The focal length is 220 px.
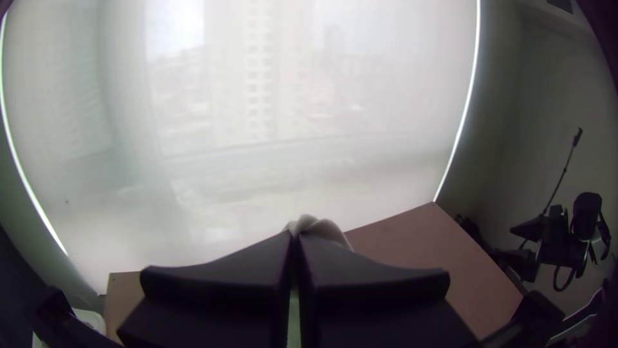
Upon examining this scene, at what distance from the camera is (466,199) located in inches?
44.86

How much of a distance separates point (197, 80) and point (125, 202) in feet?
1.405

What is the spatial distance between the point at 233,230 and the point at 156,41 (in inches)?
24.50

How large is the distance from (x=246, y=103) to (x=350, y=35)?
35.4 centimetres

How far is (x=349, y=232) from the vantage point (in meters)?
0.677

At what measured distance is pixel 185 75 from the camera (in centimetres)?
45.4

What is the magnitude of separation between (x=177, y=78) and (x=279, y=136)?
32.0 cm

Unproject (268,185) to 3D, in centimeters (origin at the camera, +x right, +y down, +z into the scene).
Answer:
(-7.6, 2.2, 68.5)

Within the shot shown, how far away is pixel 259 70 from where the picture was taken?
0.511 metres

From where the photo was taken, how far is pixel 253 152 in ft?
2.021

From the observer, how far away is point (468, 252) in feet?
1.874

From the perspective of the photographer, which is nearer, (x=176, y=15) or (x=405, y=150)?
(x=176, y=15)

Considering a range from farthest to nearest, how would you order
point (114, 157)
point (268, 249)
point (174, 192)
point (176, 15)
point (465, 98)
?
point (465, 98) > point (174, 192) > point (114, 157) > point (176, 15) > point (268, 249)

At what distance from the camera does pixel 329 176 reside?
745 mm

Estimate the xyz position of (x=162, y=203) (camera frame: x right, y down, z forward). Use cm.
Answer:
(-40.0, 7.9, 59.4)

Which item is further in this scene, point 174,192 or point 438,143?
point 438,143

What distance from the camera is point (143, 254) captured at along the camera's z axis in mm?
650

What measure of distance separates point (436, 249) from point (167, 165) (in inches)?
34.17

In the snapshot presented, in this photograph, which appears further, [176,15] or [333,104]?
[333,104]

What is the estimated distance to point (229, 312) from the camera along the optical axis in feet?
0.130

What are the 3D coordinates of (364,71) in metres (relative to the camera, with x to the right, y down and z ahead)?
(0.211, -0.318, 0.586)

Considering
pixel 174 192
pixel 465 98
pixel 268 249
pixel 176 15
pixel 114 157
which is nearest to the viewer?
pixel 268 249

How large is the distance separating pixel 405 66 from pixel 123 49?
0.838m
